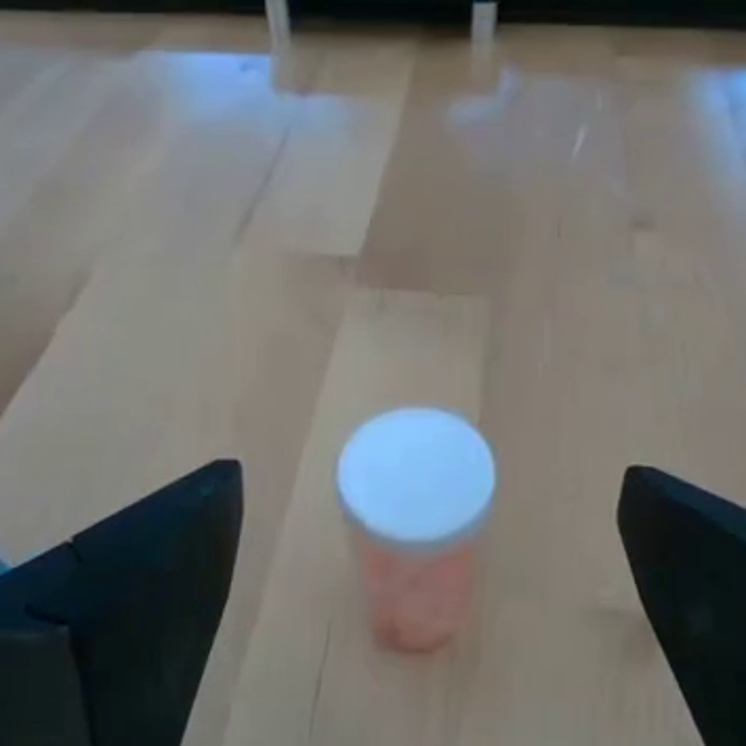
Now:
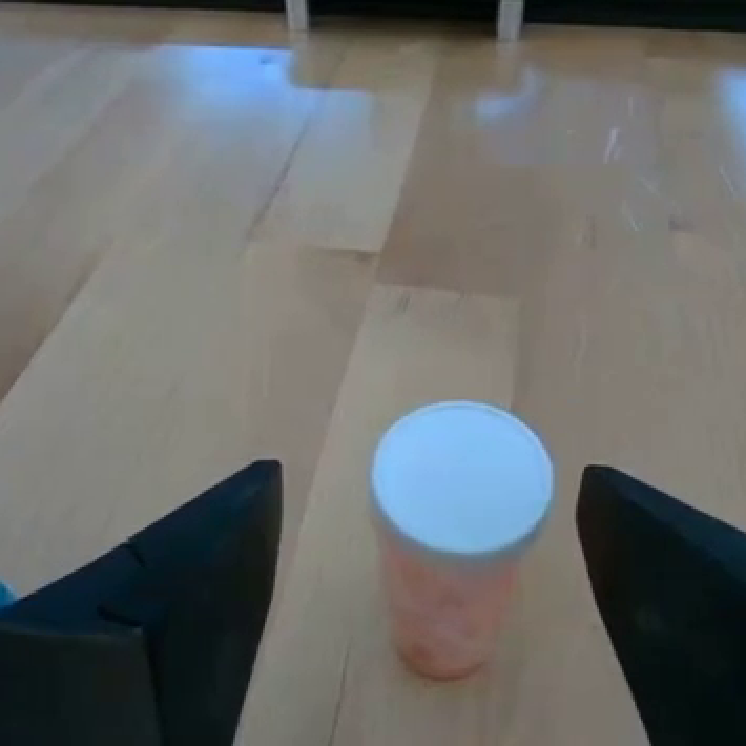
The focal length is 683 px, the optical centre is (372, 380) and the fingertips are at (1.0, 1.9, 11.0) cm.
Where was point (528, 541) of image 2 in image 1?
[475, 527]
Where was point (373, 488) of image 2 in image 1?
[339, 484]
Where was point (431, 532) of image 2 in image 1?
[392, 523]
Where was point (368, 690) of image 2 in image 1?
[346, 662]
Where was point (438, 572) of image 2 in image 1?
[400, 559]
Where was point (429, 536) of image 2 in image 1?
[388, 526]
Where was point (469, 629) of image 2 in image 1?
[432, 607]
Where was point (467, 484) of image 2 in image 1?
[421, 479]
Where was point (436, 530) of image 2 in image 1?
[395, 521]
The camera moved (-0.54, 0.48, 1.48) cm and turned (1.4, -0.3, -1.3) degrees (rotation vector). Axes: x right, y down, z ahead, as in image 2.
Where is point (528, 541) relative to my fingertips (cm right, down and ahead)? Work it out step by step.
Same point in image 1: (475, 527)
Lens distortion: small
Corrected for the turn = (475, 527) rotated by (-1.4, 0.3, 1.3) degrees = (476, 547)
Parallax in x = 476 − 528 = -52 px
Pixels from centre = 476 − 372 = 104 px
Depth = (focal length × move right − pixels from centre × move ahead) / parallax = (683 × (-0.54) − 104 × 1.48) / (-52) = (-368.82 − 153.92) / (-52) = -522.74 / (-52) = 10.1 cm
Right of the camera = (x − centre x) × depth / focal length = (528 − 372) × 10.1 / 683 = 2.3 cm
Down from the camera = (y − centre y) × depth / focal length = (541 − 380) × 10.1 / 683 = 2.4 cm
Offset = (right, down, depth) − fingertips = (2.3, 2.4, 10.1) − (1.0, 1.9, 11.0) = (1.3, 0.5, -0.9) cm
Between the fingers? yes
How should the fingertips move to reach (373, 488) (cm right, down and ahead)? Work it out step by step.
Same point in image 1: (339, 484)
Lens distortion: small
Corrected for the turn = (339, 484) rotated by (-1.4, 0.3, 1.3) degrees = (340, 500)
Parallax in x = 340 − 373 = -33 px
Pixels from centre = 340 − 372 = -32 px
Depth = (focal length × move right − pixels from centre × move ahead) / parallax = (683 × (-0.54) − (-32) × 1.48) / (-33) = (-368.82 − (-47.36)) / (-33) = -321.46 / (-33) = 9.7 cm
Right of the camera = (x − centre x) × depth / focal length = (373 − 372) × 9.7 / 683 = 0.0 cm
Down from the camera = (y − centre y) × depth / focal length = (488 − 380) × 9.7 / 683 = 1.5 cm
Offset = (right, down, depth) − fingertips = (0.0, 1.5, 9.7) − (1.0, 1.9, 11.0) = (-1.0, -0.4, -1.3) cm
Between the fingers? yes
